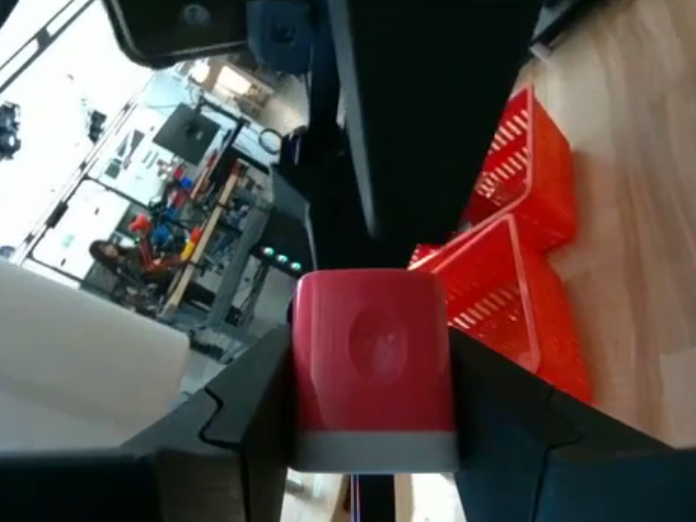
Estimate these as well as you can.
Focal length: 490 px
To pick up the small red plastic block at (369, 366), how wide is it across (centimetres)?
2.8 centimetres.

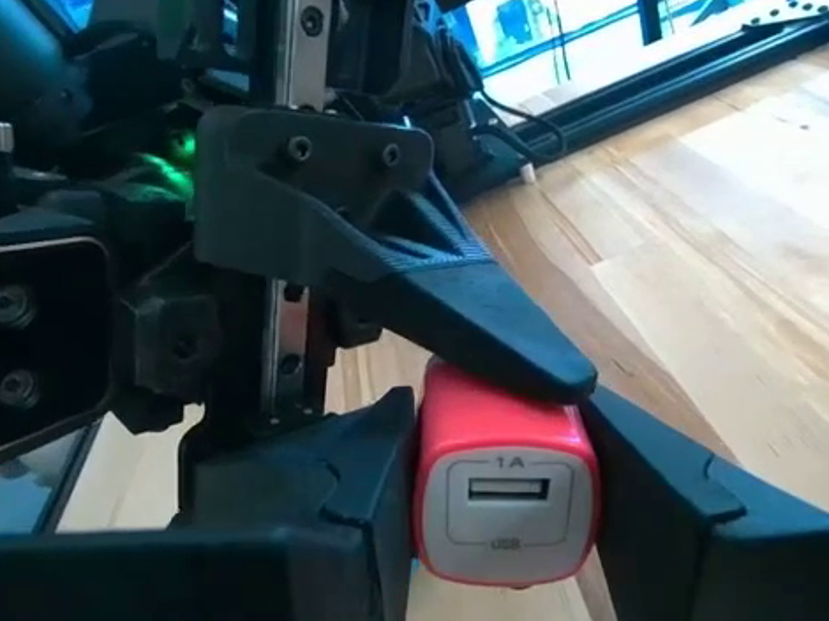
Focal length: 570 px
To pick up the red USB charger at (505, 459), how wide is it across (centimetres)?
2.6 centimetres.

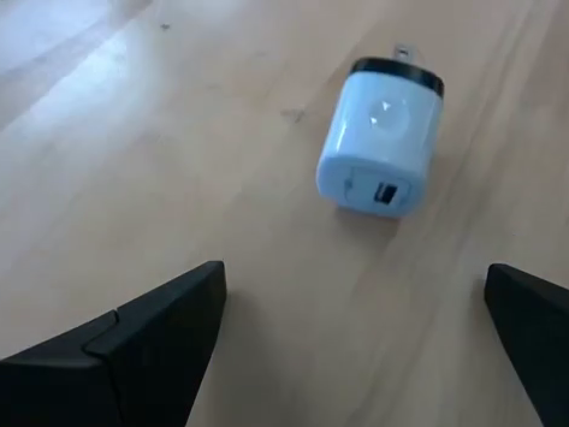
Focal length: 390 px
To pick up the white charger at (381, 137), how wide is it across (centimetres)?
3.0 centimetres.

